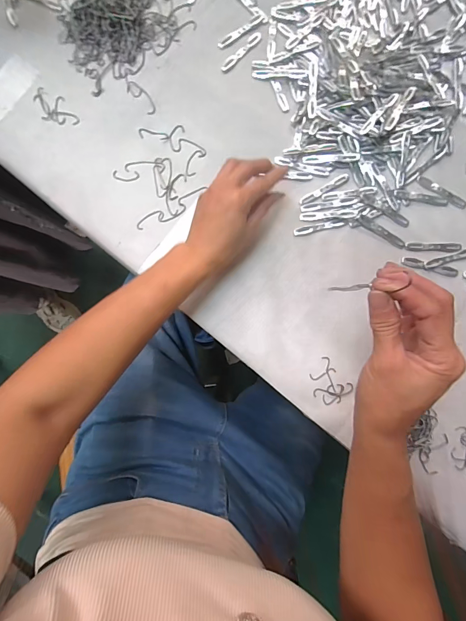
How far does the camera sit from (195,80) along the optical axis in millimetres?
423

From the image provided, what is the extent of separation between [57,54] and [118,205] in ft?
0.71

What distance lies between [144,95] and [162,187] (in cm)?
12.4

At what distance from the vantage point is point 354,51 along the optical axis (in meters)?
0.42

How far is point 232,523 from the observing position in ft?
1.18

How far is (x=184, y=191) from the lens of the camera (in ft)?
1.36

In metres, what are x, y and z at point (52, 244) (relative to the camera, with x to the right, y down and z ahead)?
(-0.411, -0.151, 0.749)

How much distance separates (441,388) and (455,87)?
0.42 metres

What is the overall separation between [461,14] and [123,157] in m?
0.47

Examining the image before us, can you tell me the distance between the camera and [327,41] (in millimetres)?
415

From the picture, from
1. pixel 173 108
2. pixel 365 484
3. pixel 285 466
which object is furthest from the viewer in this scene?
pixel 285 466

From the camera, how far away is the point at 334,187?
41.2 cm

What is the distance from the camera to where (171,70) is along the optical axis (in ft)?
1.39

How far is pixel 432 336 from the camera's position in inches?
8.49

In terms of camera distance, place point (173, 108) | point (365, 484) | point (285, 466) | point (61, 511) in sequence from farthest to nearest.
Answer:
point (285, 466)
point (173, 108)
point (61, 511)
point (365, 484)

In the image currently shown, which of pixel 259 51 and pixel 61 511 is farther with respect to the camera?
pixel 259 51

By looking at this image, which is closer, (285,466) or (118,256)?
(118,256)

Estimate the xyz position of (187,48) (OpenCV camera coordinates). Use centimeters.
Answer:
(-6.0, -34.1, 42.6)

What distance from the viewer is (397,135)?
0.41 meters

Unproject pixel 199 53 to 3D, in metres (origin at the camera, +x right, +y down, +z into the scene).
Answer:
(-0.043, -0.334, 0.426)

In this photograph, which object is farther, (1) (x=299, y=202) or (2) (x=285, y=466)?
(2) (x=285, y=466)

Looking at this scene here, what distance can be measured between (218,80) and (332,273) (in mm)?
289

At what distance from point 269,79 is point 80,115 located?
24.8 centimetres
